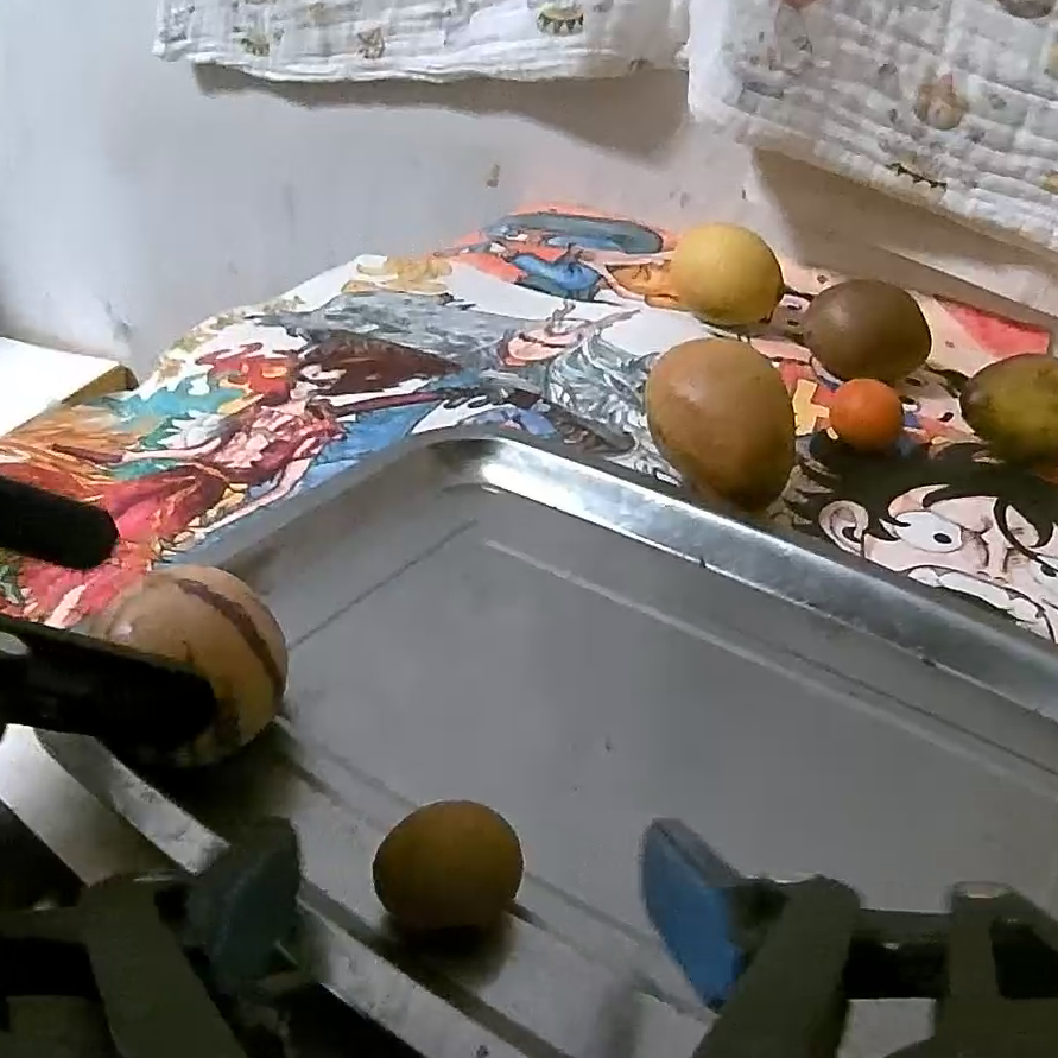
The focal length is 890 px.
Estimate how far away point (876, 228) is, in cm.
45.3
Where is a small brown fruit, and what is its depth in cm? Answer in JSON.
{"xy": [445, 867], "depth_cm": 16.7}
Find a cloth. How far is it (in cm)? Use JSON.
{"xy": [1041, 555], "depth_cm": 29.0}
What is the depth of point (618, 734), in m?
0.228
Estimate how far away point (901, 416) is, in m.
0.336
